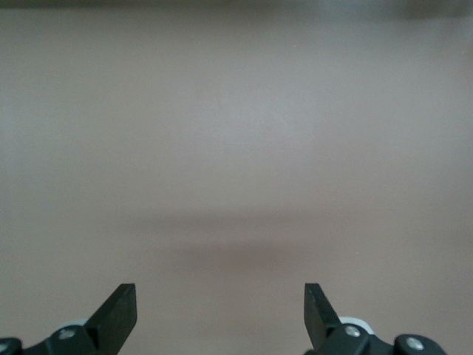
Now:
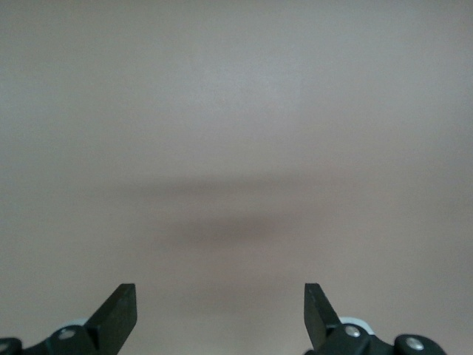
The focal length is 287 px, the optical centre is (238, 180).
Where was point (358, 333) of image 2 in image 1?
on the gripper
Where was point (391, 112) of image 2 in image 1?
[398, 148]
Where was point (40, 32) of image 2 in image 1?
[96, 75]
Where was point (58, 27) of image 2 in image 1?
[111, 71]
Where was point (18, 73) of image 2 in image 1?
[75, 107]
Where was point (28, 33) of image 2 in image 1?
[87, 76]
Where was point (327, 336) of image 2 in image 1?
on the gripper
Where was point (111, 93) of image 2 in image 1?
[150, 125]
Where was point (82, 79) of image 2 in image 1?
[127, 113]
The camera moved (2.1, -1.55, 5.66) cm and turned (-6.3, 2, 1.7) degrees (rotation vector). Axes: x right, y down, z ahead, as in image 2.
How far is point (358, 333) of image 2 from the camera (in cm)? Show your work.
In image 1: it moves with the camera, so can't triangulate
Depth by eye ~ 10.2 cm
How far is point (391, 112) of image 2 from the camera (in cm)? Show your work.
In image 1: (398, 148)
Lens distortion: small
With the camera's turn undone = (398, 148) rotated by (6.3, -2, -1.7) degrees = (387, 112)
Shift in x = 387 - 391 = -4 px, too small to triangulate
Depth by eye ~ 51.3 cm
